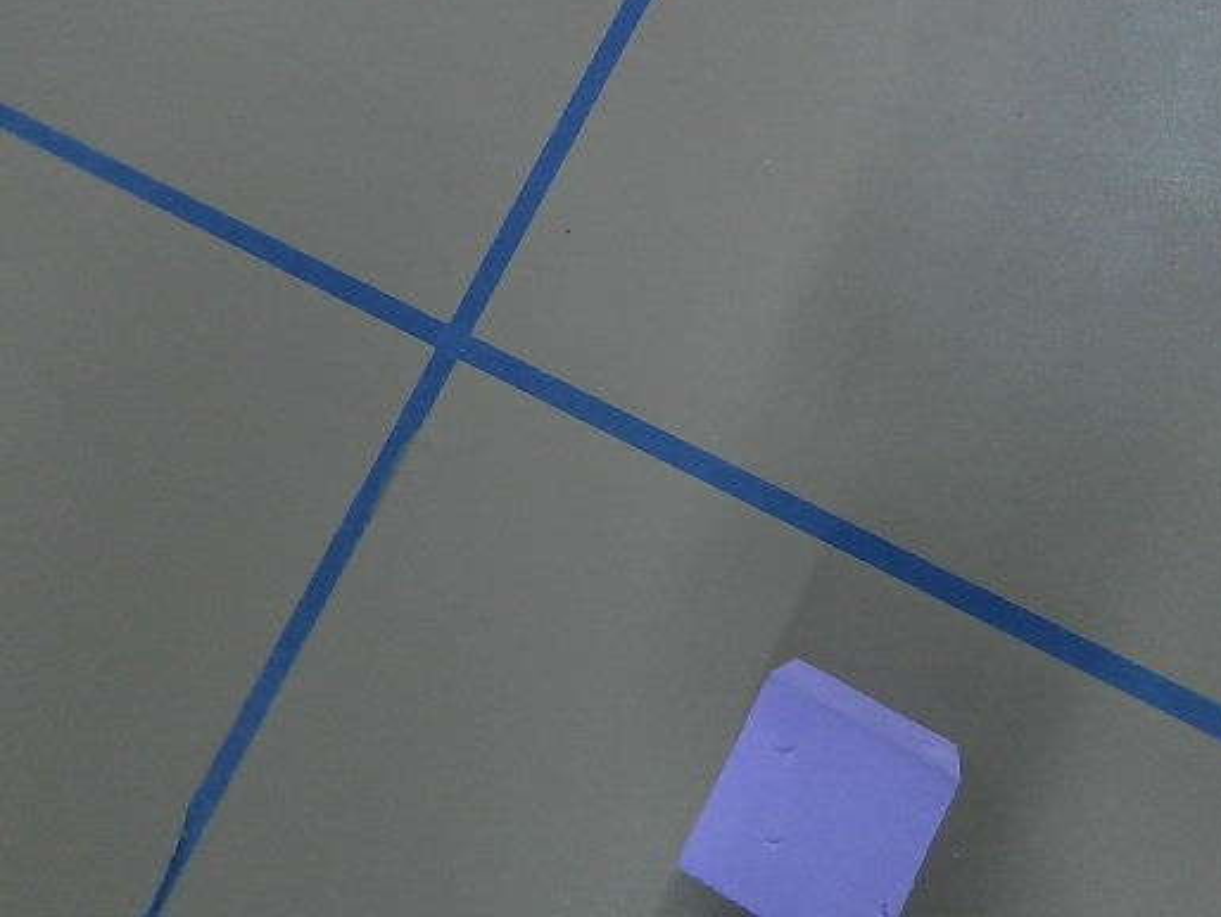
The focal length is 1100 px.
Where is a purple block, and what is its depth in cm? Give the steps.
Pixel: (820, 799)
Endpoints: (724, 762), (925, 859)
Size in the image = √((925 - 724)² + (859 - 762)²) = 223 px
Real size ≈ 6.2 cm
Depth = focal length × real size / size in the image = 1100 × 6.2 / 223 = 30.6 cm
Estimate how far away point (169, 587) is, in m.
0.421
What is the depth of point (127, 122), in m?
0.468
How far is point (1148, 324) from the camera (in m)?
0.384
